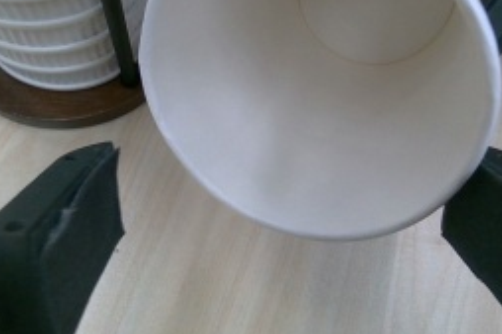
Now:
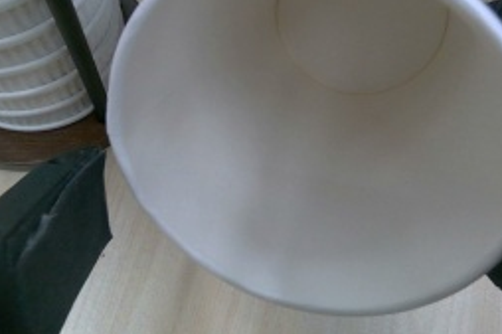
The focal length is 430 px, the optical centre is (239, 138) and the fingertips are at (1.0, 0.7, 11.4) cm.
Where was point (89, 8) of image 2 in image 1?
out of view
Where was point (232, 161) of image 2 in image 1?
[253, 118]
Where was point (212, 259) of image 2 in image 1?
[235, 200]
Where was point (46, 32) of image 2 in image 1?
out of view
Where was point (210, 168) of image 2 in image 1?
[232, 123]
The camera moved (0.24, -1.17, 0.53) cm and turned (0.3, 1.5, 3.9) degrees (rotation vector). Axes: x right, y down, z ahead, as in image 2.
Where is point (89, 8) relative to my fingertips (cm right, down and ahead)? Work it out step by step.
Same point in image 1: out of view, so can't triangulate
Depth by eye ≈ 14.2 cm
Right of the camera = (x - centre x) * depth / focal length = (89 - 239) * 14.2 / 430 = -5.0 cm
Down from the camera = (y - centre y) * depth / focal length = (8 - 138) * 14.2 / 430 = -4.3 cm
Offset = (right, down, depth) - fingertips = (-5.0, -4.3, 14.2) - (1.0, 0.7, 11.4) = (-6.0, -5.0, 2.8) cm
Would the fingertips close on that exact spot? no
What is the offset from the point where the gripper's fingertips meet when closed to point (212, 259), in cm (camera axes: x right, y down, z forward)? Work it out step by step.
Same point in image 1: (235, 200)
Lens distortion: small
Without the rotation = (235, 200) rotated by (-0.3, -1.5, -3.9) degrees = (228, 203)
Shift in y = 203 - 259 = -56 px
Pixels from centre = 203 - 138 = 65 px
Depth = (focal length * move down - pixels from centre * move ahead) / shift = (430 * (-1.17) - 65 * 0.53) / (-56) = (-503.1 - 34.45) / (-56) = -537.55 / (-56) = 9.6 cm
Right of the camera = (x - centre x) * depth / focal length = (212 - 239) * 9.6 / 430 = -0.6 cm
Down from the camera = (y - centre y) * depth / focal length = (259 - 138) * 9.6 / 430 = 2.7 cm
Offset = (right, down, depth) - fingertips = (-0.6, 2.7, 9.6) - (1.0, 0.7, 11.4) = (-1.6, 2.0, -1.8) cm
Would the fingertips close on that exact spot? maybe
